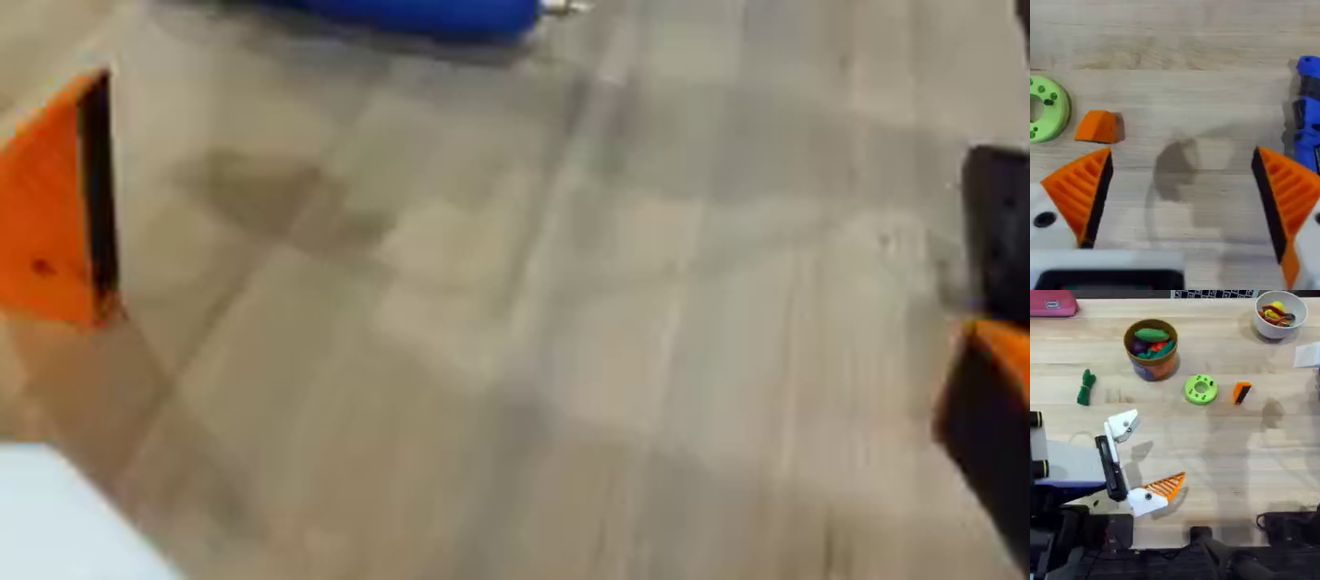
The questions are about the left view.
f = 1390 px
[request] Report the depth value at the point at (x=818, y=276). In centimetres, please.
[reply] Its depth is about 53 centimetres.
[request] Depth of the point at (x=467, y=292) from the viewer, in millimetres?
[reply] About 492 millimetres from the camera.
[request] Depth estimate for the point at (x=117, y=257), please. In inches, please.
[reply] Around 18 inches.
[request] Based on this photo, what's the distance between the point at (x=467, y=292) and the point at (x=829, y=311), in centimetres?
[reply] I get 13 centimetres.
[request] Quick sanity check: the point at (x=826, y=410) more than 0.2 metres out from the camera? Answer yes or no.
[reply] yes
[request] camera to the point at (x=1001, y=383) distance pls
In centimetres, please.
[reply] 19 centimetres, roughly.
